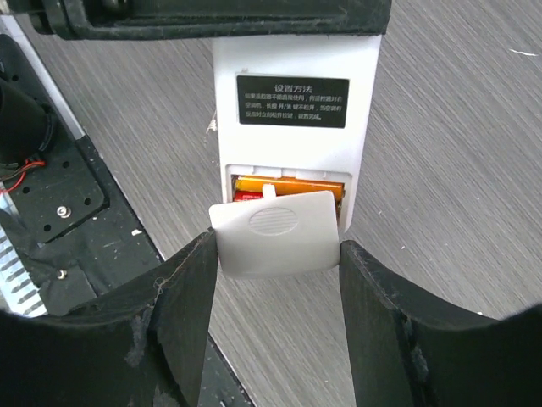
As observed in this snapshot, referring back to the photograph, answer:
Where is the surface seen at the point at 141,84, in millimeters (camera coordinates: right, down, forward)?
(-120, -111, 346)

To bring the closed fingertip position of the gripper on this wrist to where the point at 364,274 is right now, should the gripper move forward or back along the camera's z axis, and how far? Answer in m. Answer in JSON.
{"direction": "back", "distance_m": 0.047}

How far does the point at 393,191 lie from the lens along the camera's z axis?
1.025 ft

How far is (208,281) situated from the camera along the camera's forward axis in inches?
5.14

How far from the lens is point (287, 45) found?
0.11 metres

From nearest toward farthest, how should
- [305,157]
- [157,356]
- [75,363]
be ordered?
[75,363] < [157,356] < [305,157]

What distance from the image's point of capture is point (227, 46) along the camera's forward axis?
0.378ft

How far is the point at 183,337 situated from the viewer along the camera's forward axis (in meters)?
0.10

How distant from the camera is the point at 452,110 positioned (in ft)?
1.05

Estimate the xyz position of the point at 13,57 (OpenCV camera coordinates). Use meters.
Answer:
(-0.242, -0.138, 0.352)

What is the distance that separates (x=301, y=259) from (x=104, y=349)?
0.338ft

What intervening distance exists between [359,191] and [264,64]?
0.21 m

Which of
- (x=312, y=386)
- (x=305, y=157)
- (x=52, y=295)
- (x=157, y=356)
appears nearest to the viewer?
(x=157, y=356)

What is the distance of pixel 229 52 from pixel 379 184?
22.7 centimetres

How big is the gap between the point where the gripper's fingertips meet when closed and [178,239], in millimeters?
188

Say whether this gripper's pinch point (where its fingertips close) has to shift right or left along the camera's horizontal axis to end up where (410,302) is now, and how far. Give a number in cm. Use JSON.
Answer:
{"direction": "right", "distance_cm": 2.8}

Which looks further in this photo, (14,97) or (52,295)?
(52,295)

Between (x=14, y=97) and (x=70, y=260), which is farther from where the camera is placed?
(x=70, y=260)

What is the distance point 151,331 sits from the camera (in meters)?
0.07

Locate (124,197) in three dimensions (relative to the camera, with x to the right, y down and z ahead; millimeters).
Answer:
(-129, -5, 328)

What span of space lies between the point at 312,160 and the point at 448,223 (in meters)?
0.22

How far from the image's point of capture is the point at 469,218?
0.30 meters

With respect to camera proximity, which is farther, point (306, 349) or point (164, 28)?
point (306, 349)

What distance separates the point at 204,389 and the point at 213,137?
21.2 cm

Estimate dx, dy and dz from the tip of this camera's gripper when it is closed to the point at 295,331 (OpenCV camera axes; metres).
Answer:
(0.017, 0.087, 0.148)

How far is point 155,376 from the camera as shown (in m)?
0.08

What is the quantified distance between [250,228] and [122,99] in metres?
0.26
